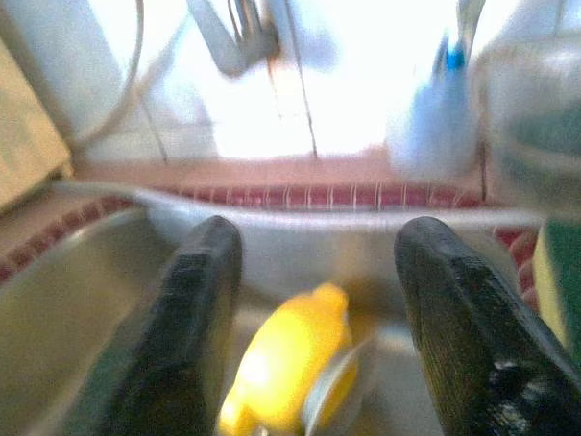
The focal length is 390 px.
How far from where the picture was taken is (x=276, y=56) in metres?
0.324

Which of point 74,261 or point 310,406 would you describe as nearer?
point 310,406

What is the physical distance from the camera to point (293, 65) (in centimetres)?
32.5

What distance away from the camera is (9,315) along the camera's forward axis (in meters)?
0.324

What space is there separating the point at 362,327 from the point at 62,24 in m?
0.410

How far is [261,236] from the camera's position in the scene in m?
0.331

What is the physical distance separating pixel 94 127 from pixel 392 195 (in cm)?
35.6

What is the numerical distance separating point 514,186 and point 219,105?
269 millimetres

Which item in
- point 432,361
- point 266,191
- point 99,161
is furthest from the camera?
point 99,161

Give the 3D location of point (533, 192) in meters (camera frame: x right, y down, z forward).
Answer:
(0.126, -0.013, 0.198)

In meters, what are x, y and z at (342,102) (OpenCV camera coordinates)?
(0.044, -0.099, 0.328)

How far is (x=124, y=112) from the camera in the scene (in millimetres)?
421

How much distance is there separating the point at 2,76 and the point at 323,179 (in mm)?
337

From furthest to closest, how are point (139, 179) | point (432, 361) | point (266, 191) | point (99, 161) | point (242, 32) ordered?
point (99, 161)
point (139, 179)
point (266, 191)
point (242, 32)
point (432, 361)

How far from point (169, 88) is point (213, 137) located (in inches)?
2.50

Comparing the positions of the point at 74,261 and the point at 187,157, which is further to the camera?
the point at 187,157

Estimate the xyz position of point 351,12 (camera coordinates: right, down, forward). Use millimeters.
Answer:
(46, -154, 285)

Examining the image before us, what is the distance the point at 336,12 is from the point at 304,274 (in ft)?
0.693

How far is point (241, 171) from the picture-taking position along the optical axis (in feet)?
1.218

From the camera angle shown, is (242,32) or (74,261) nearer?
(242,32)

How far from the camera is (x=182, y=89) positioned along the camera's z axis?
0.379 meters

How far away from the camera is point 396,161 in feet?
0.938

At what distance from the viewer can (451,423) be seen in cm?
7.1
